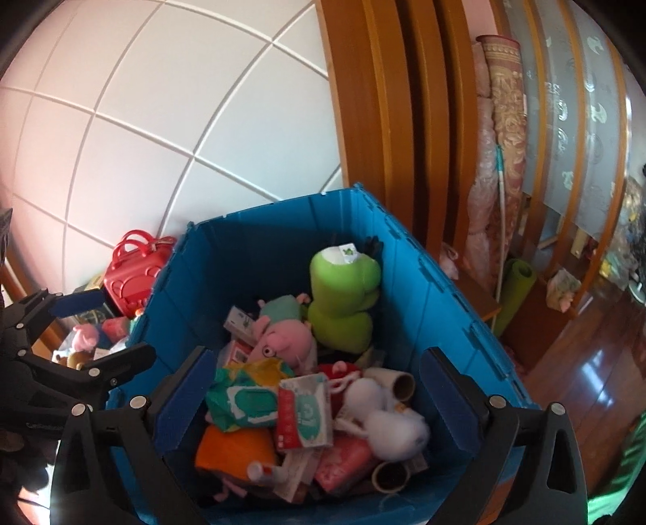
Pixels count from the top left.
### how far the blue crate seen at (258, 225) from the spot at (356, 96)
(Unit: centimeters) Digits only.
43.4

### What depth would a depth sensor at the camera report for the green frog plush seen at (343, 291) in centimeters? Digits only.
41.6

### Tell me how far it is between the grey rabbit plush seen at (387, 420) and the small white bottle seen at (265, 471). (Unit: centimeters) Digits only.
16.3

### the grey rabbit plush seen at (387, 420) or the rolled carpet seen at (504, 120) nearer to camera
grey rabbit plush

